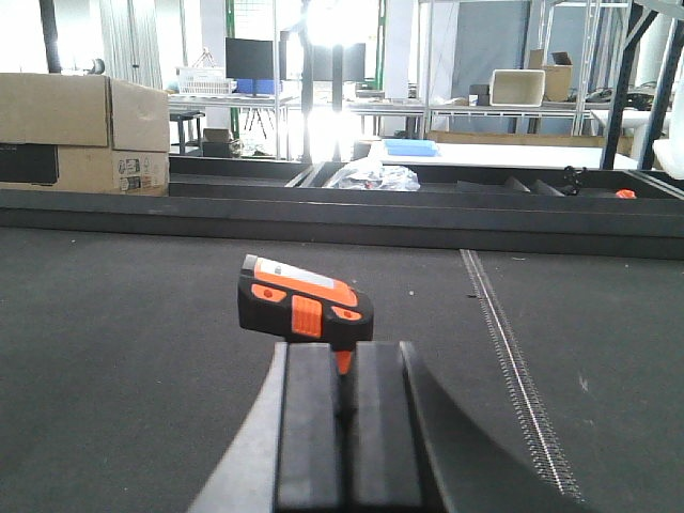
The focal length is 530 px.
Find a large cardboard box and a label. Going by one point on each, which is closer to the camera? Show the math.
Large cardboard box: pixel (96, 130), depth ≈ 102.4 cm
Label: pixel (267, 266), depth ≈ 37.4 cm
Compare the depths: 37.4 < 102.4
Closer: label
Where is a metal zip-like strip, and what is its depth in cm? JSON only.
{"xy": [549, 462], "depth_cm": 45.7}
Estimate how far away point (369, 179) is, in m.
1.73
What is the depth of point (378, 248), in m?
0.98
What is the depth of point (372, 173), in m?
1.74
